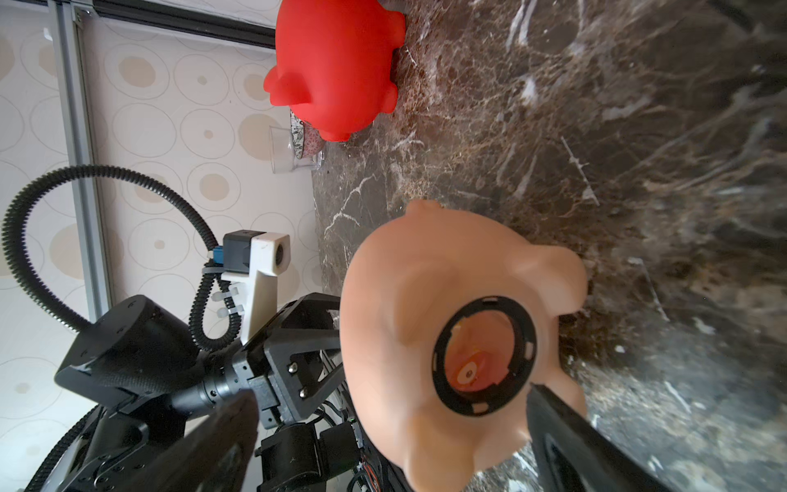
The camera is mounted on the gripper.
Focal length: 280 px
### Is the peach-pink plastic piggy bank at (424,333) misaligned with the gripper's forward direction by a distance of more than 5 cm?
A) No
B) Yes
A

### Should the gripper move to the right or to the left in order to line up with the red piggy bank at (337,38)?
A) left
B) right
A

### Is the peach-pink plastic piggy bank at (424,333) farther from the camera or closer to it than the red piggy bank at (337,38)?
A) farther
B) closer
B

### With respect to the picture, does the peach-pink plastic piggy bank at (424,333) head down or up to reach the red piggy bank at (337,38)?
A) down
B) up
B

